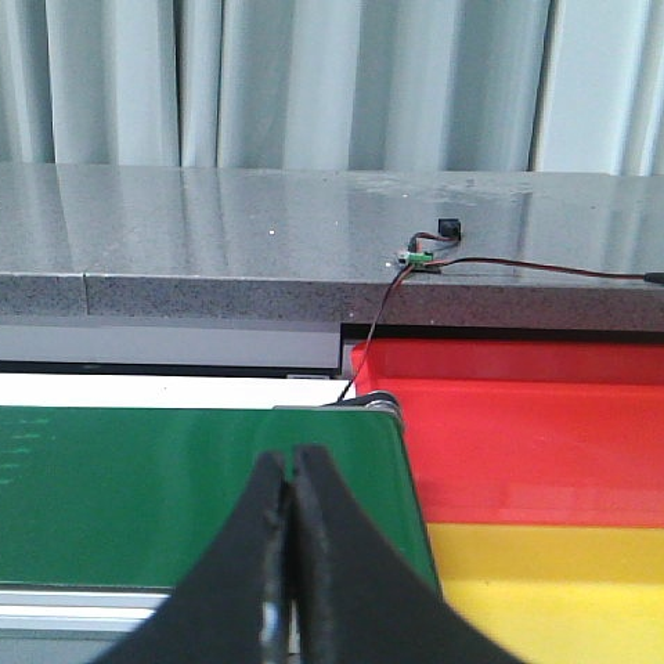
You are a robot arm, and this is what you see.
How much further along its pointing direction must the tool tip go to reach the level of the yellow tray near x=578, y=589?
19.8 cm
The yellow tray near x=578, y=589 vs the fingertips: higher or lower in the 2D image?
Lower
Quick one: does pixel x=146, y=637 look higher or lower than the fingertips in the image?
Lower
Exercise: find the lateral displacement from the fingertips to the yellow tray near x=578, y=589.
Right 15.4 cm
